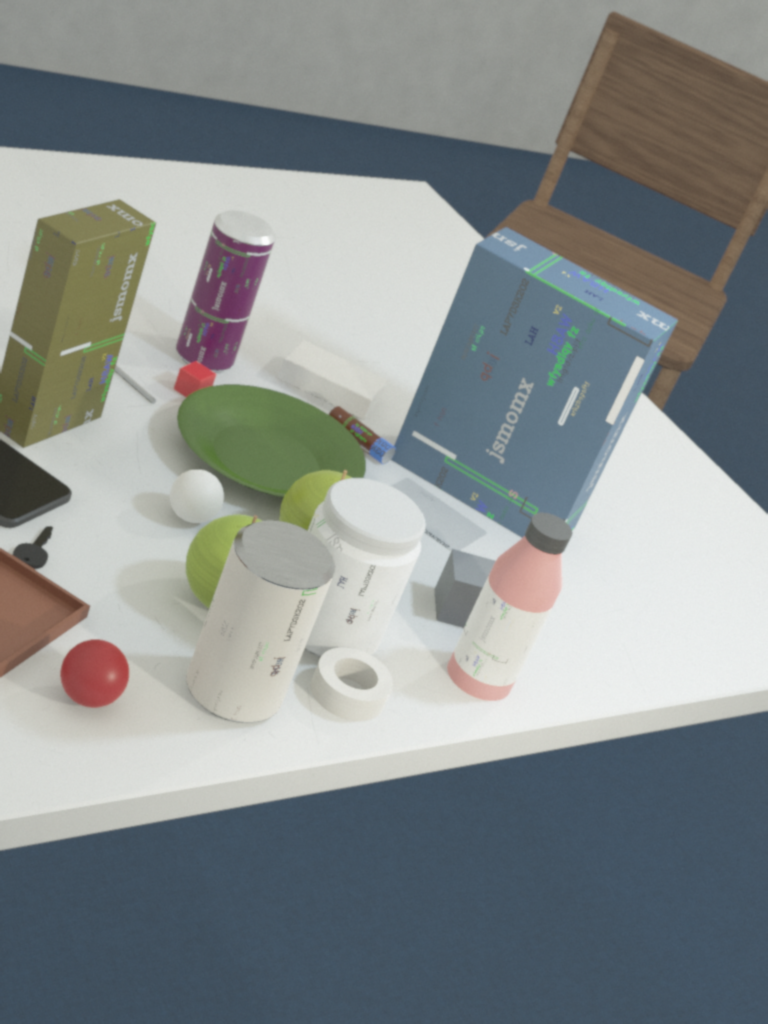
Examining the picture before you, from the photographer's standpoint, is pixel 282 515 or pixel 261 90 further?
pixel 261 90

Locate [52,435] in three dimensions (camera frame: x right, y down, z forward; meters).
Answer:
(-0.254, -0.059, 1.247)

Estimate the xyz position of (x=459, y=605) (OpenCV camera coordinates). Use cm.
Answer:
(5.6, 7.0, 121.4)

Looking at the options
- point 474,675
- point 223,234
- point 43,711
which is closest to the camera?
point 43,711

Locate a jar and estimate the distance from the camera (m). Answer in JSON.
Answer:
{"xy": [365, 562], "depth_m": 1.088}

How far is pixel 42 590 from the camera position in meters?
1.094

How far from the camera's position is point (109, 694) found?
1.003 m

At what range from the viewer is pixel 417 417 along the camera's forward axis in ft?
4.471

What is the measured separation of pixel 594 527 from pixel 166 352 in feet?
1.316

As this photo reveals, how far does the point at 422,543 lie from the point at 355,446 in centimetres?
10.7

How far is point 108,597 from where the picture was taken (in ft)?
3.661

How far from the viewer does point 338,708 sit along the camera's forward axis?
3.581ft

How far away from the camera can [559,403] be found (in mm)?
1298

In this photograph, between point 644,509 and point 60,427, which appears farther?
point 644,509

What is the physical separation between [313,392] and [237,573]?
1.499 feet

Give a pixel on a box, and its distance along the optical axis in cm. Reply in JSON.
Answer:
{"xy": [529, 384], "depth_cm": 130.4}

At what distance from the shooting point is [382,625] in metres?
1.135

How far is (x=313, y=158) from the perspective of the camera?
167.51 inches

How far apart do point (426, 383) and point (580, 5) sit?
358.2 centimetres
